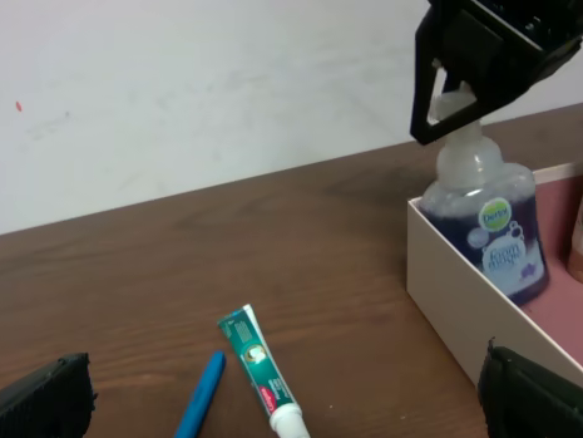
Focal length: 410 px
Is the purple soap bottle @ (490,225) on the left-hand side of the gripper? no
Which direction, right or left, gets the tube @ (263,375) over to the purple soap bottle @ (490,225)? right
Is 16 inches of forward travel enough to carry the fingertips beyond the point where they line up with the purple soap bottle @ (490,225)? yes
